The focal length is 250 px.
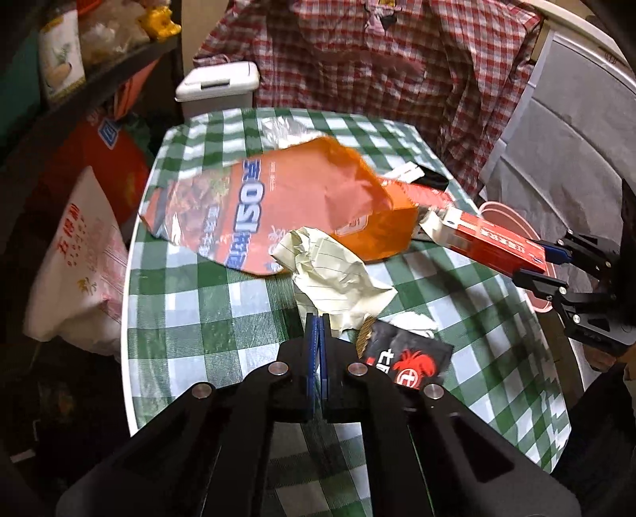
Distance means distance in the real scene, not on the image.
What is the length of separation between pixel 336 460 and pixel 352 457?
0.041 ft

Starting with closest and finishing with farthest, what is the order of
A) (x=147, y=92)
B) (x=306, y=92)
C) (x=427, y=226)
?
(x=427, y=226)
(x=147, y=92)
(x=306, y=92)

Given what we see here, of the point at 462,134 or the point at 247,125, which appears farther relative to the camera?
the point at 462,134

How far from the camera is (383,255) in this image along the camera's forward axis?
0.221 metres

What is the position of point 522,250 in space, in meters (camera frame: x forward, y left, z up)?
(0.153, -0.171, 0.007)

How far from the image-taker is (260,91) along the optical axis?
1.883ft

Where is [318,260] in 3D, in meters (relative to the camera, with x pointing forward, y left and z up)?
(0.149, 0.000, -0.001)

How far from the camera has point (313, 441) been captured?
14.1 centimetres

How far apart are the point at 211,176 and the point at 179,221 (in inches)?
2.41

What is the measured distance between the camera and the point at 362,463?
0.134m

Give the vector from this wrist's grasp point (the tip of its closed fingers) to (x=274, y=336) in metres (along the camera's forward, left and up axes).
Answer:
(0.051, 0.034, -0.026)

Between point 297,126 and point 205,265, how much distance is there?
229 millimetres

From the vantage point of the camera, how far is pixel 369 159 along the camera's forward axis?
33.3 cm

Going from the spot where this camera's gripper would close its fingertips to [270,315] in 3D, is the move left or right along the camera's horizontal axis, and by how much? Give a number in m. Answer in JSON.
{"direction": "left", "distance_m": 0.039}

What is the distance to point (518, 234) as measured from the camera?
16.67 inches

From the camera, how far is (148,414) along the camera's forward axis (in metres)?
0.124

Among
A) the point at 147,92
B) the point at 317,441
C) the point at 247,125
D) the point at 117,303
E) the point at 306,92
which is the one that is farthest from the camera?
the point at 306,92

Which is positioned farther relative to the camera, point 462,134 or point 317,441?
point 462,134

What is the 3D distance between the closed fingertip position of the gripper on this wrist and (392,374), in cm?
8.4

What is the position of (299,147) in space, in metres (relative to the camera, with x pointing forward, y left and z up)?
(0.214, 0.018, 0.105)

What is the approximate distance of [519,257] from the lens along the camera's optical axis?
0.490 feet

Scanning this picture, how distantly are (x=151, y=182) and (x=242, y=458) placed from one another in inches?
12.16

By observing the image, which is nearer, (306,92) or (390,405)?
(390,405)

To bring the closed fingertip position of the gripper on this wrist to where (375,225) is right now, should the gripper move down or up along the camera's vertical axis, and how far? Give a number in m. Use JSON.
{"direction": "up", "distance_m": 0.062}

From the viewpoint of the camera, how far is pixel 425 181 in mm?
294

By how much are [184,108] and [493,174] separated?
2.560 ft

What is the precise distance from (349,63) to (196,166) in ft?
1.789
